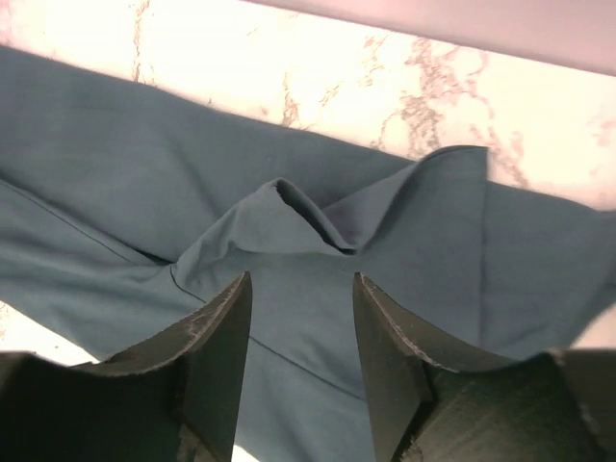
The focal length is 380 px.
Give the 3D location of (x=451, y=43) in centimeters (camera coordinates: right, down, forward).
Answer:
(10.8, -14.0, 27.7)

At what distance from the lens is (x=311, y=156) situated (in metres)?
0.286

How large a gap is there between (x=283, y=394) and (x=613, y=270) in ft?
0.756

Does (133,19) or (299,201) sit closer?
(299,201)

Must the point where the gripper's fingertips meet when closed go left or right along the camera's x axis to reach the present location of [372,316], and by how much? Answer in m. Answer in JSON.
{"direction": "right", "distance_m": 0.021}

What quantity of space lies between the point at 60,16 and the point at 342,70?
289mm

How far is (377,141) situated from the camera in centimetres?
27.7

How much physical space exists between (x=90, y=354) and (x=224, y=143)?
0.669ft

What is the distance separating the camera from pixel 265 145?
295 millimetres

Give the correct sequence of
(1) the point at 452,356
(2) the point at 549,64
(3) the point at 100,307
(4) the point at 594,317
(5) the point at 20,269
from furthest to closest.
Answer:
(5) the point at 20,269 → (3) the point at 100,307 → (2) the point at 549,64 → (4) the point at 594,317 → (1) the point at 452,356

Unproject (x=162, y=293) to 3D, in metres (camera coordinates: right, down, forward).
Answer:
(-0.115, 0.049, 0.300)

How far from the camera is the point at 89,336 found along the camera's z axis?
12.15 inches

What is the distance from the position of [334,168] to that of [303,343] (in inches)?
5.08

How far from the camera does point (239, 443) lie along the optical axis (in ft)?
0.888

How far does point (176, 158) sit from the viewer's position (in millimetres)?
312

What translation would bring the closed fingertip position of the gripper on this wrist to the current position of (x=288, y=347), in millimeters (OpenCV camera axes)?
(-11, 63, 123)

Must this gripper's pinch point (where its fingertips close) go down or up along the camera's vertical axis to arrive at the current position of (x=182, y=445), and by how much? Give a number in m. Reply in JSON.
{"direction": "down", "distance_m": 0.018}

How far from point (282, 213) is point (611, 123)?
223 millimetres

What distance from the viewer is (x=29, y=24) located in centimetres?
37.0

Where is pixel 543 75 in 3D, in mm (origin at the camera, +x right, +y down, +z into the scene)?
(164, -108, 257)

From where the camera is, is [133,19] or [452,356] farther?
[133,19]

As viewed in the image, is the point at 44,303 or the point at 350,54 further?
the point at 44,303

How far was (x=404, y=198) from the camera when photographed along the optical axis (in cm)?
26.5

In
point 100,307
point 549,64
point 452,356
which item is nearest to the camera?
point 452,356

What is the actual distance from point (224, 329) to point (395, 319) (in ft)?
0.145

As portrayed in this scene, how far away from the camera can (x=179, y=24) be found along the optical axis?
330mm

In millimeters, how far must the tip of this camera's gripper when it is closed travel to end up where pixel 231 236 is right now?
124
